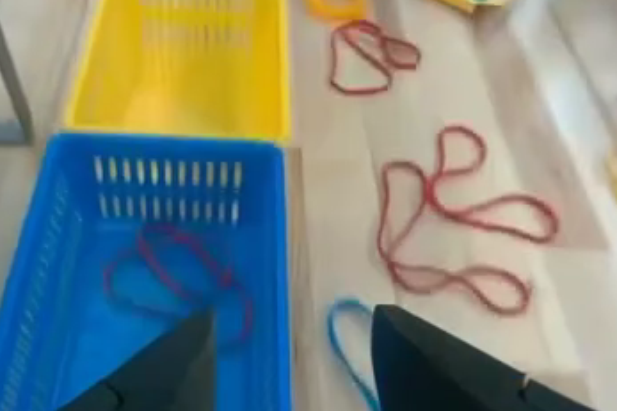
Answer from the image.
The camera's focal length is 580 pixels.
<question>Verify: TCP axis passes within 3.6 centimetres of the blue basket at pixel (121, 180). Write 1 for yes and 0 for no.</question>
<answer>0</answer>
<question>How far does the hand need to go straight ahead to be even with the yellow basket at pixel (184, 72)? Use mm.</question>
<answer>approx. 319 millimetres</answer>
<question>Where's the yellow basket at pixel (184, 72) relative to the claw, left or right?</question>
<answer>left</answer>
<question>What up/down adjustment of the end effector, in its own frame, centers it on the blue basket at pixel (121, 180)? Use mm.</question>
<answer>down by 22 millimetres</answer>
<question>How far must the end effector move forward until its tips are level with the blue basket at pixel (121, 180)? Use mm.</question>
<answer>approx. 192 millimetres</answer>
